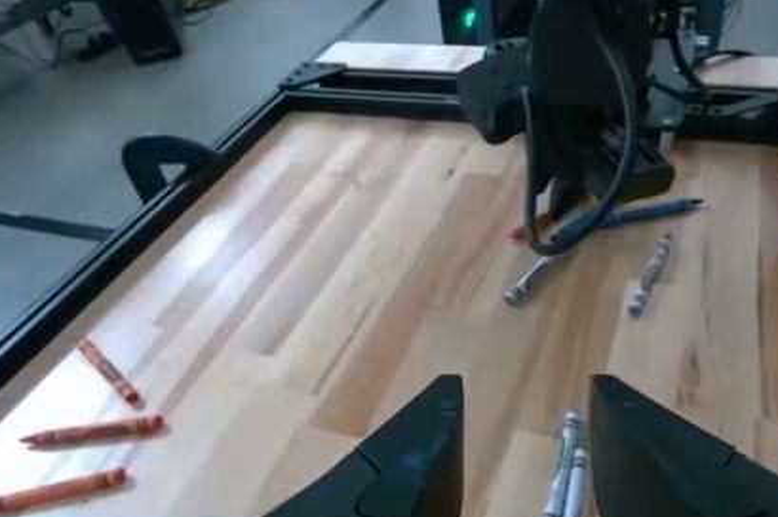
> Is 6 in more than the distance from the fingertips to the grey crayon at (638, 297)?
[A] Yes [B] No
B
> Robot, how far forward along the gripper's axis is the grey-silver crayon at (571, 426) from your fingertips?
[A] 8.6 in [B] 12.7 in
A
> If the gripper were to line up with the grey-silver crayon at (571, 426), would it shift left or right?
[A] left [B] right
B
> Tell me the up/down offset of the grey-silver crayon at (571, 426) relative to the end effector's line of sight in the wrist image.
[A] 5.5 in down [B] 5.5 in up
A
